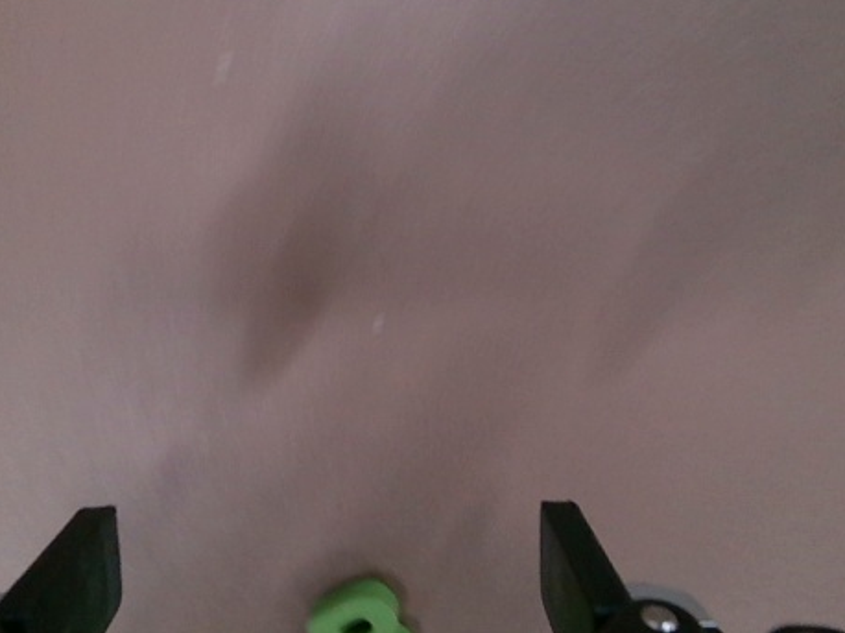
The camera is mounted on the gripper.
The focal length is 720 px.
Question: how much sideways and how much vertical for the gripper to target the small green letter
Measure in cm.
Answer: 0.6 cm right and 5.2 cm down should do it.

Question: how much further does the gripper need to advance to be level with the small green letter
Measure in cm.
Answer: Close to 3.3 cm.

